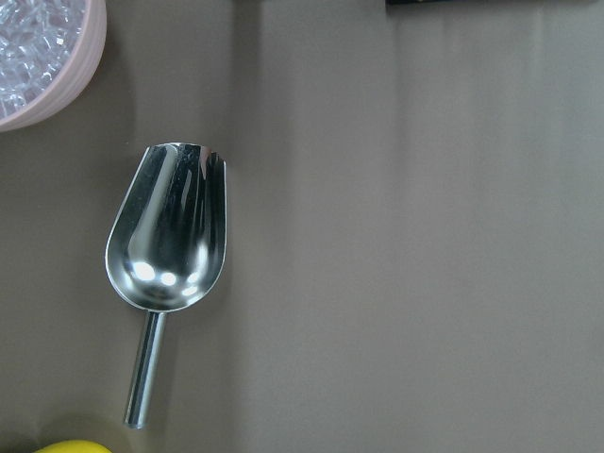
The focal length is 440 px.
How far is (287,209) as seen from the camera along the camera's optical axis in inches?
15.72

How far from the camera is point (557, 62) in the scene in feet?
1.30

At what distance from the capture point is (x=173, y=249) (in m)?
0.37

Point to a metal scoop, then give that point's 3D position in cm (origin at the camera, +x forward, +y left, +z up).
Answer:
[170, 236], at (36.7, 11.2, -0.9)

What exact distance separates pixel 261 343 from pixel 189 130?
0.21 metres

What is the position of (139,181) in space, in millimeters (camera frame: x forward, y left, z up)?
(378, 142, 38)

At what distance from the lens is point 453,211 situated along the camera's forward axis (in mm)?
400

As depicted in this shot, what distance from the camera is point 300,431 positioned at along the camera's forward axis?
407mm

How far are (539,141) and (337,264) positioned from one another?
21.6cm

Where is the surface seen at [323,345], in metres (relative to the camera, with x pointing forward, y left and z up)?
(0.404, -0.019, -0.112)

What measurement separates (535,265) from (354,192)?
181 mm

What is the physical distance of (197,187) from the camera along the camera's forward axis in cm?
38.3

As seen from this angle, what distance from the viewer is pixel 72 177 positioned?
397mm

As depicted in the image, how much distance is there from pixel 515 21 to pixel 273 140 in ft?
0.80

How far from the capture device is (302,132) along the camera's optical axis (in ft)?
1.30
